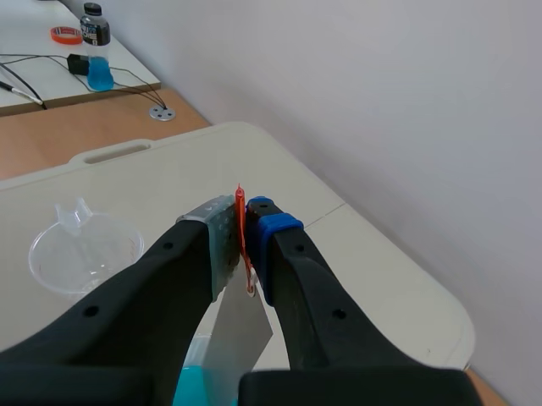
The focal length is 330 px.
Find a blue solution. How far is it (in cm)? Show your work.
Location: (100, 78)
Opposite edges: (100, 57), (100, 90)
Size in the image = 90 − 57 = 33 px
Physical size ≈ 9.3 cm
Distance = focal length × physical size ÷ size in the image = 330 × 9.3 ÷ 33 = 93.0 cm
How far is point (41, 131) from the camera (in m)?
0.808
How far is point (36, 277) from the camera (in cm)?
27.7
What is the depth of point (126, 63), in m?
1.097
